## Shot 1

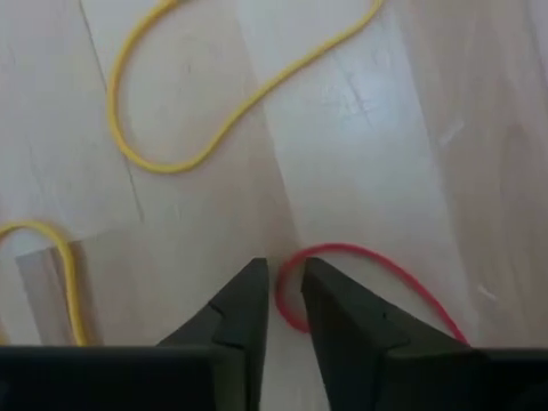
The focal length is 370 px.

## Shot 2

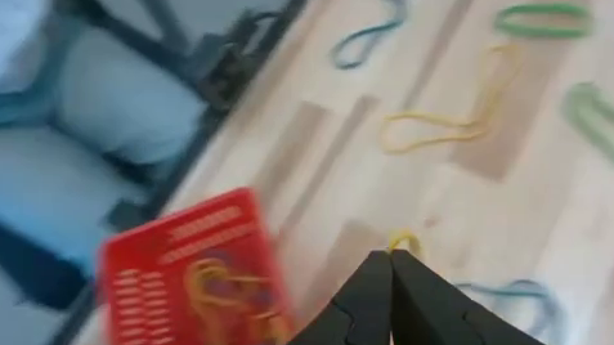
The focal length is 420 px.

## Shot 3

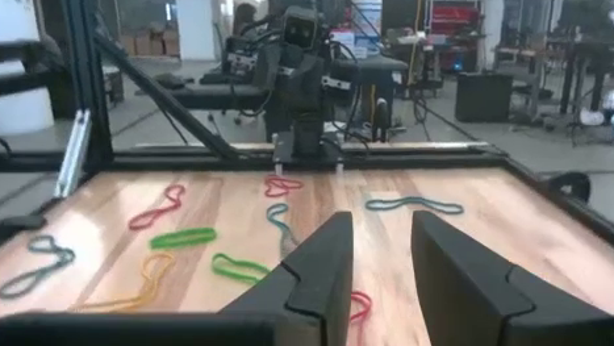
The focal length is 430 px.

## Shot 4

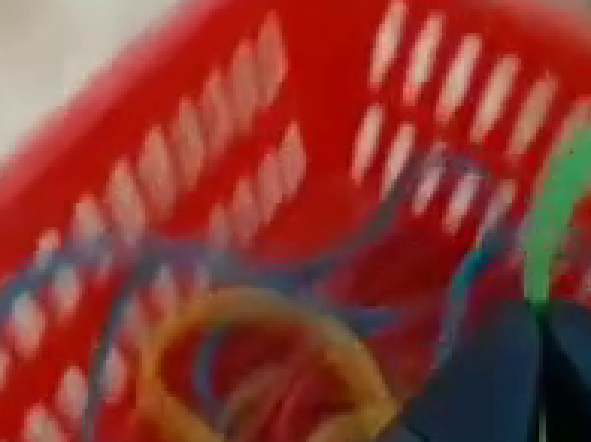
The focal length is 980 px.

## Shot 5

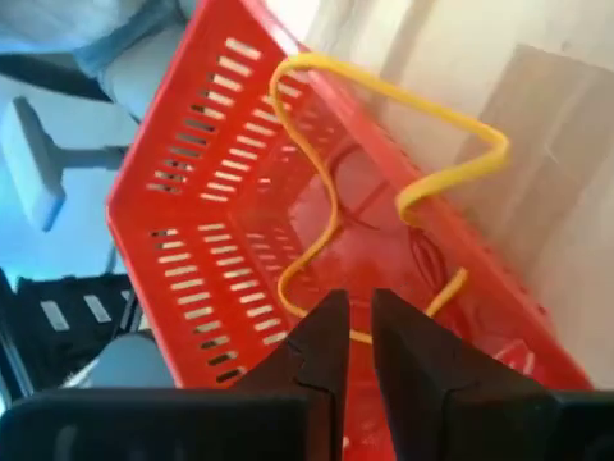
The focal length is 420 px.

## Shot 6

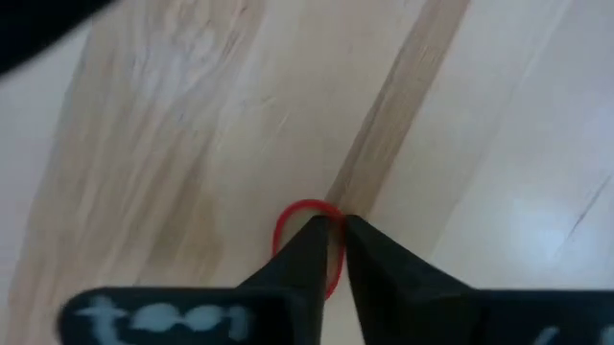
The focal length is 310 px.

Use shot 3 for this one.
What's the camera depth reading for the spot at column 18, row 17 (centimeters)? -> 359.2 centimeters
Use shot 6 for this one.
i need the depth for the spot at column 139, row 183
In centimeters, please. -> 8.5 centimeters
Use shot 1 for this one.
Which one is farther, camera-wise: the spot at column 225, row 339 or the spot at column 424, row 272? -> the spot at column 424, row 272
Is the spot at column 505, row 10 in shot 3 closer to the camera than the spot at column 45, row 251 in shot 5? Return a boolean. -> false
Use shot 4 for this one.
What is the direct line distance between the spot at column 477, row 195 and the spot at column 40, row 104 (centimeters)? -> 9.5 centimeters
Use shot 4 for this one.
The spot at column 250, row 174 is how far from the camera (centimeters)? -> 17.0 centimeters
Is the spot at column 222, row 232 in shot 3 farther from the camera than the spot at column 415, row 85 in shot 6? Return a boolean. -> true
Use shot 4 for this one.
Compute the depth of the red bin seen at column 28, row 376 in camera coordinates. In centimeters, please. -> 14.1 centimeters
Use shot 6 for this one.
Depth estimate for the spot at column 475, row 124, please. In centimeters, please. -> 8.9 centimeters
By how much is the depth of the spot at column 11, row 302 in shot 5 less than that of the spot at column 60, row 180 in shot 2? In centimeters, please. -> 23.8 centimeters
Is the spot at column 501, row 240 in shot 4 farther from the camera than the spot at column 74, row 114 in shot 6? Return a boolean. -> true
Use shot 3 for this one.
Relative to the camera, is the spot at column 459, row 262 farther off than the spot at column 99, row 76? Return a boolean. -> false
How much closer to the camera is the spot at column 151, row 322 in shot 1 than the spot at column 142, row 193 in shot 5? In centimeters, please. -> 7.1 centimeters
